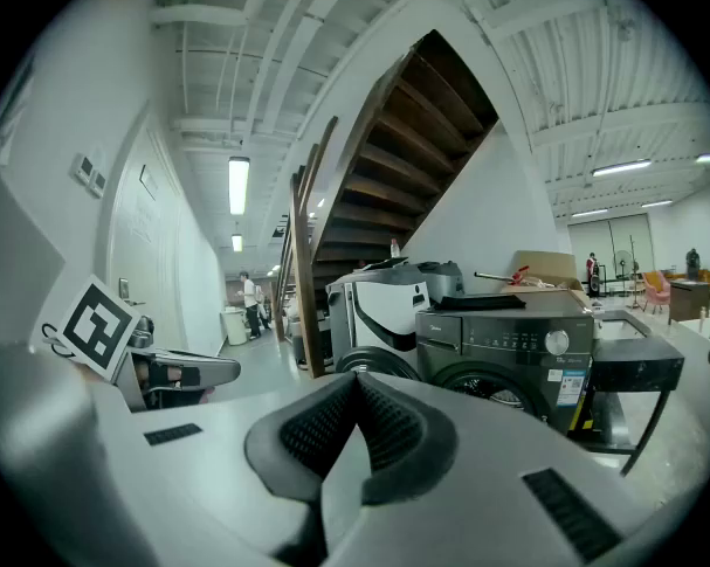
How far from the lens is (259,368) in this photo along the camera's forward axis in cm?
236.6

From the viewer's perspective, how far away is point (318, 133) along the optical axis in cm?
140.4

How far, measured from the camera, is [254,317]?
417.4 centimetres

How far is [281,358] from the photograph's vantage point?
106.98 inches

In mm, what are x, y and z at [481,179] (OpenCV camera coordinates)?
(1418, -1178, 1567)

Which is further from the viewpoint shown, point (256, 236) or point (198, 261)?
point (256, 236)

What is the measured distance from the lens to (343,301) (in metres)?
1.27

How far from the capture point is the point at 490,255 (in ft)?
5.31

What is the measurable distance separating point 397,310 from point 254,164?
2.46 metres

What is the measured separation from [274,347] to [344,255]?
97.86 inches

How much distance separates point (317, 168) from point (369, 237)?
3.177 feet

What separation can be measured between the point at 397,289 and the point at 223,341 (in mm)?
4202

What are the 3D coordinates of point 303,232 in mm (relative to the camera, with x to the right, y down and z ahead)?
(-589, -589, 1938)

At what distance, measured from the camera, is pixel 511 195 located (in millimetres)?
1379

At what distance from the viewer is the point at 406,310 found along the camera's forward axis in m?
1.04

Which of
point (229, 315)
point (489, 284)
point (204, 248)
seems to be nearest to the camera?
point (489, 284)

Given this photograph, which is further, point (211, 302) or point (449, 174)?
point (211, 302)
